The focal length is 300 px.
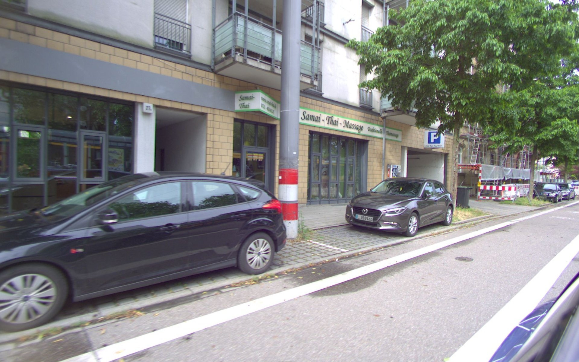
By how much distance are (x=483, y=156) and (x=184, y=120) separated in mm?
21219

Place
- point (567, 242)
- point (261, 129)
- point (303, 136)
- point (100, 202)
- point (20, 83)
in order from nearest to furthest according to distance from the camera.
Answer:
1. point (100, 202)
2. point (20, 83)
3. point (567, 242)
4. point (303, 136)
5. point (261, 129)

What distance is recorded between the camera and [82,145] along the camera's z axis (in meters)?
7.36

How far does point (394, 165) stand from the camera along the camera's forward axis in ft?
50.7

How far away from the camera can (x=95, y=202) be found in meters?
3.26

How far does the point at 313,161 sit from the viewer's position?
1268cm

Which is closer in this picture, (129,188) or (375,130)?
(129,188)

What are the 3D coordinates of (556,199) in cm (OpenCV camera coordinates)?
(1919, 147, 2123)

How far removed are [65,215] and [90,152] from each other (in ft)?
16.9

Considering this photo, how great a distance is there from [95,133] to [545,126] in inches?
926

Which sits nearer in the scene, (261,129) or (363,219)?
(363,219)

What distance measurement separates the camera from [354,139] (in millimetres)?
14458

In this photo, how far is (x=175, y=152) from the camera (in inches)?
436

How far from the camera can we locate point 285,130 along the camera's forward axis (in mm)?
10889

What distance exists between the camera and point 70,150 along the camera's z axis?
555 inches

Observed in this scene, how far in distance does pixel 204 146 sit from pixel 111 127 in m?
2.51

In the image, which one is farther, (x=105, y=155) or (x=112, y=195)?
(x=105, y=155)

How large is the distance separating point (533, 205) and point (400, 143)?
905 cm

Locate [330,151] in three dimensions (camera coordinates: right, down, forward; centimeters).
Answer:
(211, -116, 1395)

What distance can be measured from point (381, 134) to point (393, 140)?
1.29 m

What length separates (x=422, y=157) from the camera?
72.9 ft

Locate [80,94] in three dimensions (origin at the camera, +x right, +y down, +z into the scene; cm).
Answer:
(-500, -194, 729)

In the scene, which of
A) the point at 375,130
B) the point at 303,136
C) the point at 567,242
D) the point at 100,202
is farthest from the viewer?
the point at 375,130
